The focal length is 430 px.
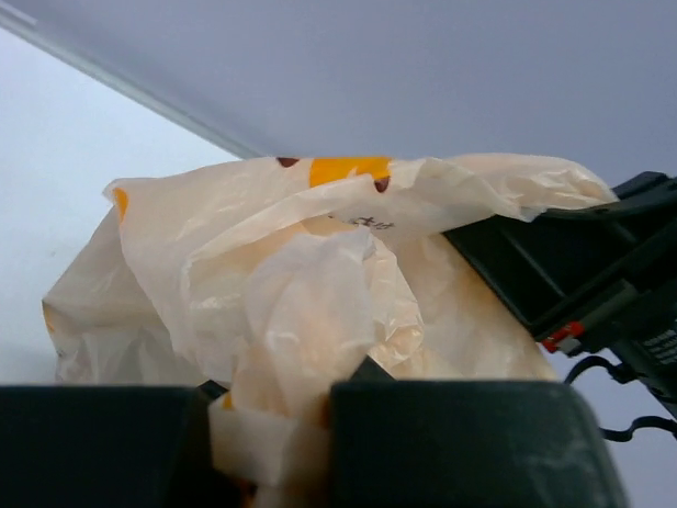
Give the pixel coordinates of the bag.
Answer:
[316,292]

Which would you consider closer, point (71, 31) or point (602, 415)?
point (71, 31)

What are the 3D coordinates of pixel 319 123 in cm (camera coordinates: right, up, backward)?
(-2.8, 19.2, -63.6)

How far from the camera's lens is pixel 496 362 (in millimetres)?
222

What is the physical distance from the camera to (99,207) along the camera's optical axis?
46.6 centimetres

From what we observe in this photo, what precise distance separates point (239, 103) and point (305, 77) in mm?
100

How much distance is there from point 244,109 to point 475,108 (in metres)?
0.334

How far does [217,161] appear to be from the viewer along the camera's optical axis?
0.636m

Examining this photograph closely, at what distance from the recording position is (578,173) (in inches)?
8.18

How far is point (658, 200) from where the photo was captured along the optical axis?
0.635 ft

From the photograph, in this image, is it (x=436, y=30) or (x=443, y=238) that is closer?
(x=443, y=238)

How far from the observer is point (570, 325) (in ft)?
0.665

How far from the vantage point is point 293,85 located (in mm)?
583

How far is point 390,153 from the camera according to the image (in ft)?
2.263

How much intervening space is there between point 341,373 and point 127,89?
0.608 meters

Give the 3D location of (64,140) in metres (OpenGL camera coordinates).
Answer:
(-0.312, 0.128, -0.481)

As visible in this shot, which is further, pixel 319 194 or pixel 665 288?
pixel 665 288

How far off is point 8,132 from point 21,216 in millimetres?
105
